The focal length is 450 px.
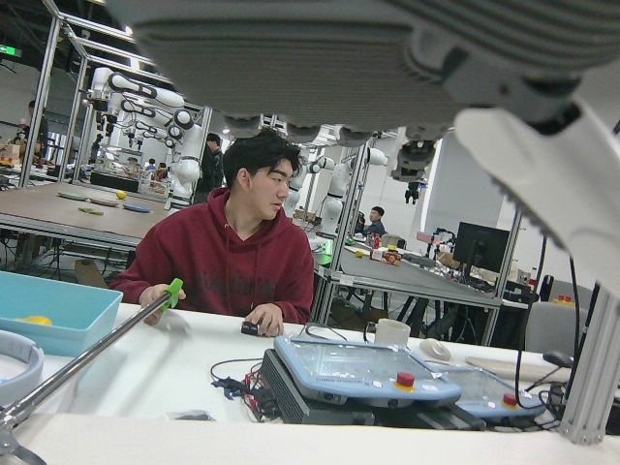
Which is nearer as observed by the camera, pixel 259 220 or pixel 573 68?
pixel 573 68

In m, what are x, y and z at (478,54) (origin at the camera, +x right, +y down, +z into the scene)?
(0.026, -0.028, 0.070)

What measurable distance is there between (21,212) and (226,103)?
7.869ft

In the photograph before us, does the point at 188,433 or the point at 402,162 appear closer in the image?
the point at 402,162

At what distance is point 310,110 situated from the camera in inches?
3.79

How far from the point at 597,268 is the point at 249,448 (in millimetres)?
489

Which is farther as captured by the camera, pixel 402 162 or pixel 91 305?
pixel 91 305

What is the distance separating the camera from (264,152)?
1.250 meters

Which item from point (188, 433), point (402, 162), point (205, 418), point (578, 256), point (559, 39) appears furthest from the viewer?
point (205, 418)

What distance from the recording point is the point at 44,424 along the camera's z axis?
0.457m

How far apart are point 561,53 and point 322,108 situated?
0.147 feet

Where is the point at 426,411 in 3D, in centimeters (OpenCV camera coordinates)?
(19.5, 30.6, 75.8)

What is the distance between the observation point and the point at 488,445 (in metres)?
0.628

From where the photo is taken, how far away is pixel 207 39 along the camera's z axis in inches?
3.11

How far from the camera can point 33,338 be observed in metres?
0.645

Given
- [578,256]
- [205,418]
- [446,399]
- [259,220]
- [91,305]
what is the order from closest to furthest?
[578,256]
[205,418]
[446,399]
[91,305]
[259,220]

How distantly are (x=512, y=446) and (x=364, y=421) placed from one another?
0.213 meters

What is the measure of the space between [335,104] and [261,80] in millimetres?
16

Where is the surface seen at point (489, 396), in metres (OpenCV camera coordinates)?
(0.382, 0.357, 0.960)

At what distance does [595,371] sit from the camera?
0.699 m

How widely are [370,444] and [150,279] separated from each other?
0.925 metres

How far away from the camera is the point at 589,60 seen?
0.217ft

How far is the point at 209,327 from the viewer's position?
3.667ft
